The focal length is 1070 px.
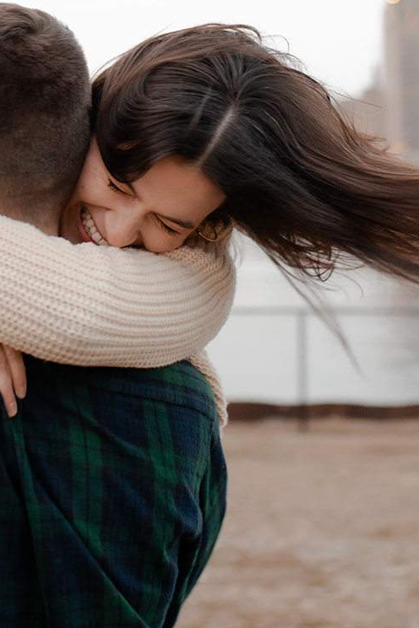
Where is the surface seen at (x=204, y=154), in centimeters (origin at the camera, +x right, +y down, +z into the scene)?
(-1, -22, 143)

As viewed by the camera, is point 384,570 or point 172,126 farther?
point 384,570

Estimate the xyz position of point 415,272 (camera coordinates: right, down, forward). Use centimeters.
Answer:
(30, -6, 160)

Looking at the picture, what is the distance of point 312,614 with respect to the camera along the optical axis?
530 centimetres

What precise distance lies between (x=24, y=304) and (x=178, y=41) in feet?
1.81

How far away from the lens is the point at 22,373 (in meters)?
1.18

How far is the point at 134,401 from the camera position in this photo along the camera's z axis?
1263 mm

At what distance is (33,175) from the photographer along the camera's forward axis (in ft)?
4.14

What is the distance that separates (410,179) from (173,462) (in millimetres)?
548

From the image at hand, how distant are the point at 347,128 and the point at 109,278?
0.48 m

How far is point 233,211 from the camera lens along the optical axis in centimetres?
153

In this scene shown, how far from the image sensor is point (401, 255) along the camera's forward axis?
1.61 meters

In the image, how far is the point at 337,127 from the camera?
152 cm

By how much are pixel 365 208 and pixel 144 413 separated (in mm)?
469

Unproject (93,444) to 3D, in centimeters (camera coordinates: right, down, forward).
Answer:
(-13, 14, 120)

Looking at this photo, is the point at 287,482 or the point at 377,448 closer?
the point at 287,482

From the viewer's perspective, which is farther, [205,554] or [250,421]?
[250,421]

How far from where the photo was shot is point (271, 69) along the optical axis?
148 centimetres

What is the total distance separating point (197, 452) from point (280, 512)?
6299 millimetres

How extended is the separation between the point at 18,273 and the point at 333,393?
16231 millimetres

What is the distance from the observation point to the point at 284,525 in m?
7.12

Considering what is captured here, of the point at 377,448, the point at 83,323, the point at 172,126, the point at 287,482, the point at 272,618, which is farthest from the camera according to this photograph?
the point at 377,448

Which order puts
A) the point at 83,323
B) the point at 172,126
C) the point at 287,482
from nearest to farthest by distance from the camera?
the point at 83,323
the point at 172,126
the point at 287,482
